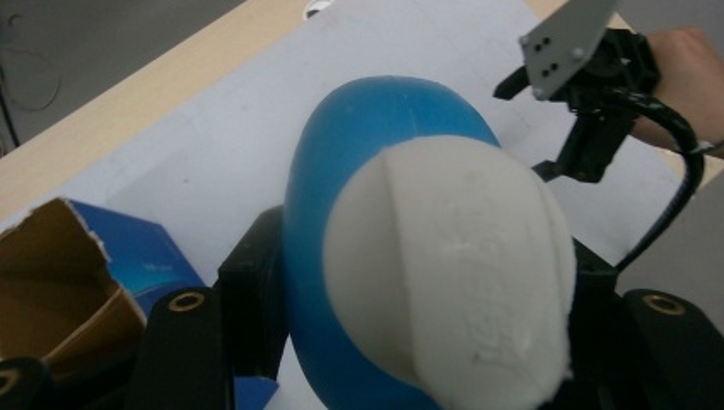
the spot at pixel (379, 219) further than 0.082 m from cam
Nope.
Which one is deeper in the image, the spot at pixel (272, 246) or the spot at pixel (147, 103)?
spot at pixel (147, 103)
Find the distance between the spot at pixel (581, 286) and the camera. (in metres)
0.073
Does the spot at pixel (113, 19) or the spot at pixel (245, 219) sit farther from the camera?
spot at pixel (113, 19)
